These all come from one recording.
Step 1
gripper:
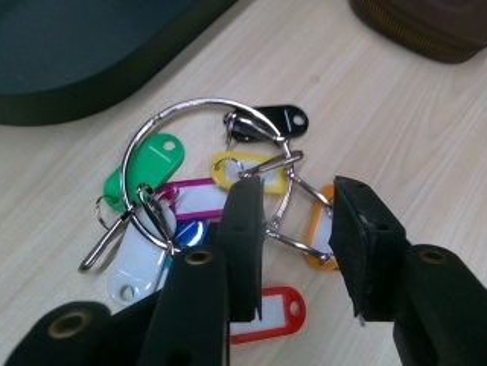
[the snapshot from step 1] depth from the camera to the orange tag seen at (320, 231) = 173 mm
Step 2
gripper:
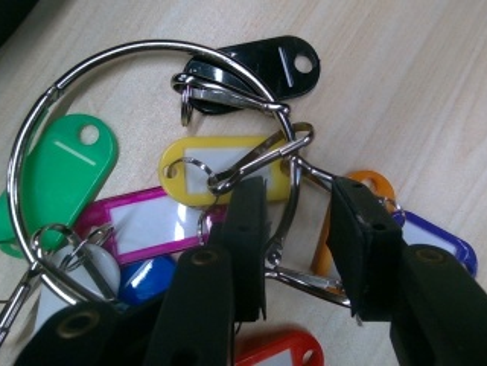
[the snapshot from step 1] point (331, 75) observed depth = 204 mm
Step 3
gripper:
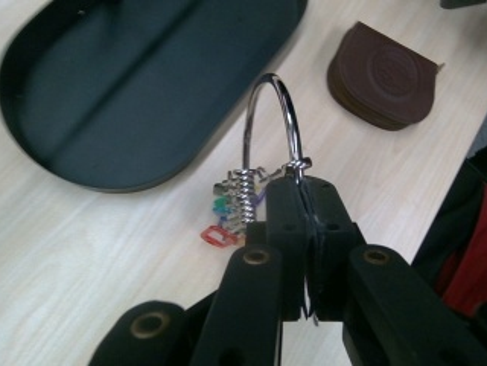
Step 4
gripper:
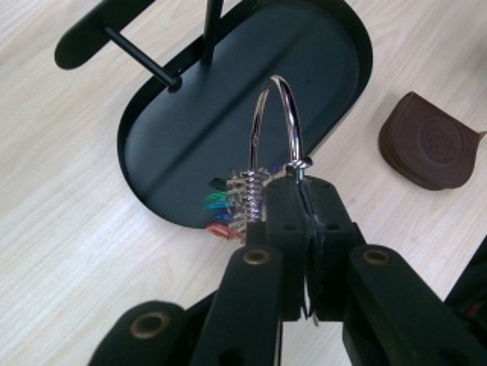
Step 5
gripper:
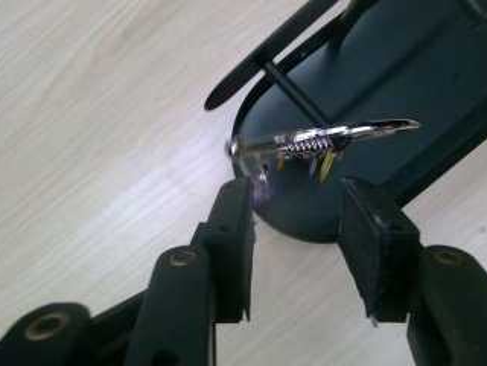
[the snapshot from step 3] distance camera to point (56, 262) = 252 mm
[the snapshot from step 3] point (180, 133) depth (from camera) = 286 mm
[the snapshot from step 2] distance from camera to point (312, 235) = 116 mm
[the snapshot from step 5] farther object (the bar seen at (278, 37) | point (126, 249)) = point (126, 249)
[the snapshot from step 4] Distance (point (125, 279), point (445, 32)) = 465 mm
